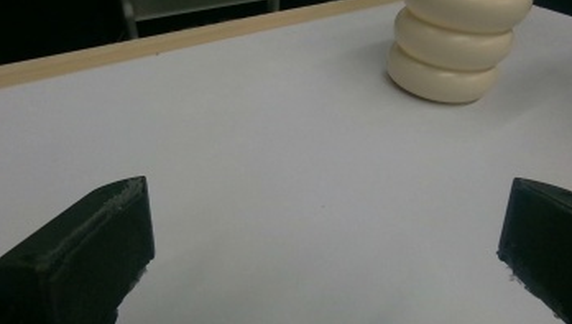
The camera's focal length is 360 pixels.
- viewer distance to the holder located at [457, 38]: 28.2 cm.
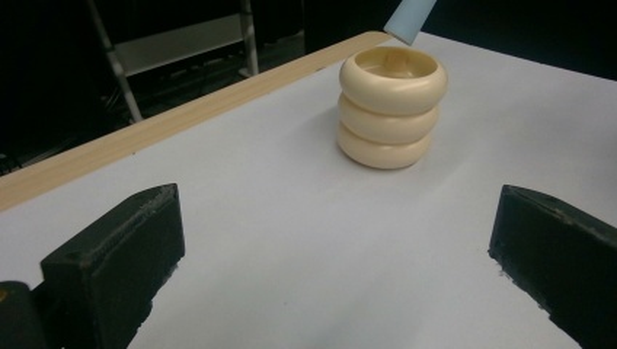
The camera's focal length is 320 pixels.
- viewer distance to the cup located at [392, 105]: 27.9 cm.
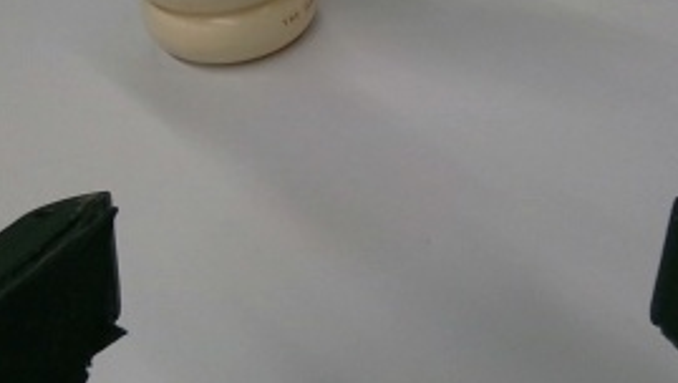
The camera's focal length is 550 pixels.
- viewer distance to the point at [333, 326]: 19.7 cm.
